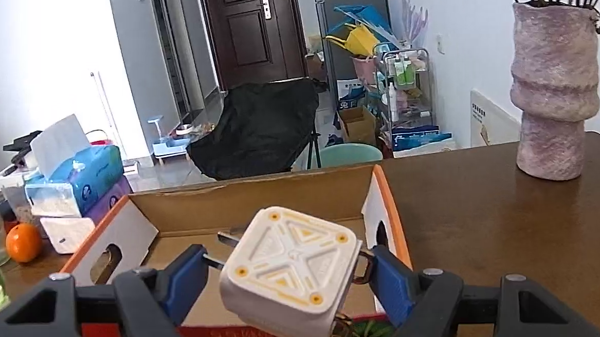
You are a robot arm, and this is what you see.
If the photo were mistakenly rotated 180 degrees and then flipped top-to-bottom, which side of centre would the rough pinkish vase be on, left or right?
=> left
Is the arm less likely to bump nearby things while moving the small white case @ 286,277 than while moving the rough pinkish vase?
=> yes
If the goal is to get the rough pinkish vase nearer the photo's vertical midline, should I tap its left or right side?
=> right
